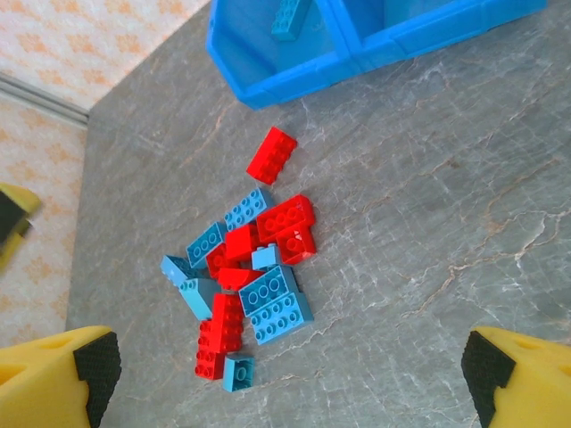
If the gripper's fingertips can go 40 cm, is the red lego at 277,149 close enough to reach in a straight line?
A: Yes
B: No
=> A
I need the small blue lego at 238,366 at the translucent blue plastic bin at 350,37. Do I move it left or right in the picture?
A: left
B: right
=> B
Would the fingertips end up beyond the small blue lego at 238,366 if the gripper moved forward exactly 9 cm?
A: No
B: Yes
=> A
